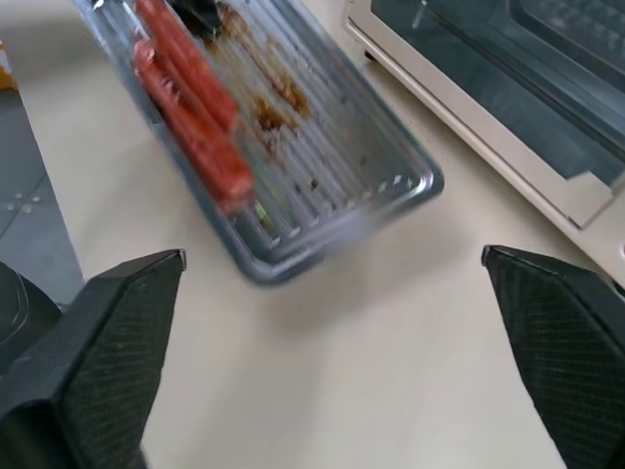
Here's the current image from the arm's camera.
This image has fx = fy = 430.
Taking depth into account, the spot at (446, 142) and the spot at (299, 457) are 26.0 centimeters apart.
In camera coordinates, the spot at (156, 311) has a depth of 8.4 centimeters.
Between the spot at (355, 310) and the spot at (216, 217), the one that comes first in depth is the spot at (216, 217).
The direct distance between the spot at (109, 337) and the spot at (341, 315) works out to 16.8 centimeters.
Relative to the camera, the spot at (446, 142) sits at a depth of 34.0 centimeters.
